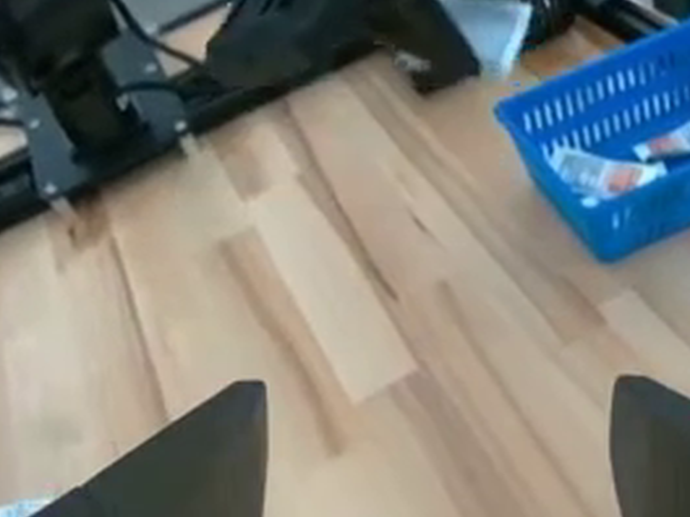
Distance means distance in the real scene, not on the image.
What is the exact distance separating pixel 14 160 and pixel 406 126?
321 mm

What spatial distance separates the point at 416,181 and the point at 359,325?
12.3 centimetres

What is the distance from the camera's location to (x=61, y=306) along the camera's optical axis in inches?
22.59

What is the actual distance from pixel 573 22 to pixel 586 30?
1.2cm

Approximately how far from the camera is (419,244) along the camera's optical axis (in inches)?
20.42

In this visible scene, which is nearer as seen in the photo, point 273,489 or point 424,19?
point 424,19

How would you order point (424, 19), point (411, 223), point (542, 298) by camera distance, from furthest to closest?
point (411, 223), point (542, 298), point (424, 19)

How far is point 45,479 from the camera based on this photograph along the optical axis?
1.548ft

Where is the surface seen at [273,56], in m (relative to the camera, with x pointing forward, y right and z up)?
(0.278, -0.023, 0.066)

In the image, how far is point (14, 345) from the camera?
56.0 cm

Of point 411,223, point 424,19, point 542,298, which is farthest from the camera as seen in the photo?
point 411,223

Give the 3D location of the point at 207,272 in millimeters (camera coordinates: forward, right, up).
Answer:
(555, -89, -10)

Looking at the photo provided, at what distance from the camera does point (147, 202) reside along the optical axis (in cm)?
63.0

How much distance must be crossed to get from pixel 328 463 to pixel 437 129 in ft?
0.87

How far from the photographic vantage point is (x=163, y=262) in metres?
0.58

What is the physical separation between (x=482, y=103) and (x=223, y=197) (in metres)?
0.20

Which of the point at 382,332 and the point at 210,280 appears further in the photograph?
the point at 210,280

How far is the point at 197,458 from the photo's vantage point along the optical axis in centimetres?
7.9

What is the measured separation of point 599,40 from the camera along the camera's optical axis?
609 millimetres

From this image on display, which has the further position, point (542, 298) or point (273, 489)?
point (542, 298)

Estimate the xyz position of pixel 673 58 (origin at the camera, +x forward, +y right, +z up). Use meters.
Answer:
(0.510, 0.200, 0.122)

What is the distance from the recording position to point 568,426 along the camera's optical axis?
1.319 feet

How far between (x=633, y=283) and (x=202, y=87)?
1.265ft
